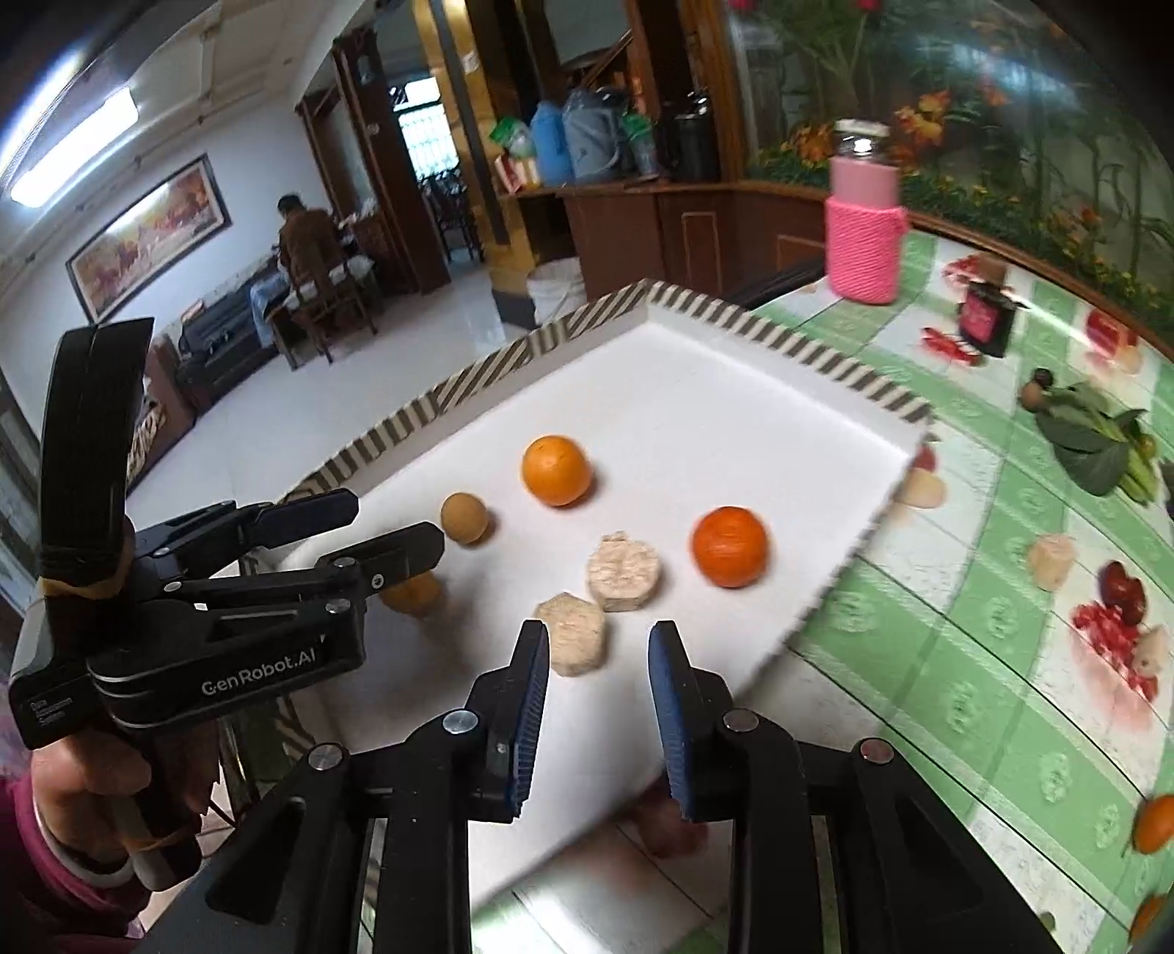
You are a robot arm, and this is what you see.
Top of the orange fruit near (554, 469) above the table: 3.6 cm
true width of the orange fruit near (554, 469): 3.1 cm
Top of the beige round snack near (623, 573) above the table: 2.3 cm
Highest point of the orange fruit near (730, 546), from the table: 2.9 cm
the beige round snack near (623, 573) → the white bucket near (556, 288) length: 177.6 cm
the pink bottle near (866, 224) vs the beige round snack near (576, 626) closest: the beige round snack
